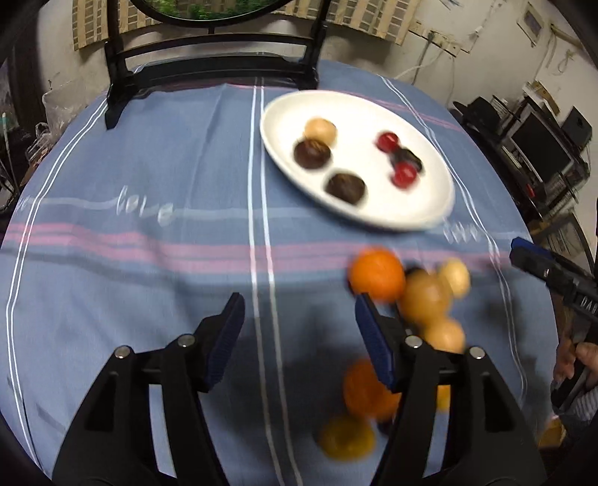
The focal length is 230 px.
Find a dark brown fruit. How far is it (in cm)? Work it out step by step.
Position in the image: (312, 154)
Edges: (293, 154), (330, 154)
Size in pixels = 330 − 293 = 37 px
Physical size ≈ 3.9 cm
Distance = focal length × physical size ÷ size in pixels = 230 × 3.9 ÷ 37 = 24.2 cm
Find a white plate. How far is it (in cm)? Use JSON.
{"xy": [420, 206], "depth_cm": 24.5}
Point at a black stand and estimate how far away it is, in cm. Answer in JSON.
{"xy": [260, 70], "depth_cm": 30.8}
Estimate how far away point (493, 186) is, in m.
0.324
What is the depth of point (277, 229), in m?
0.202
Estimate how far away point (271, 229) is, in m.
0.202
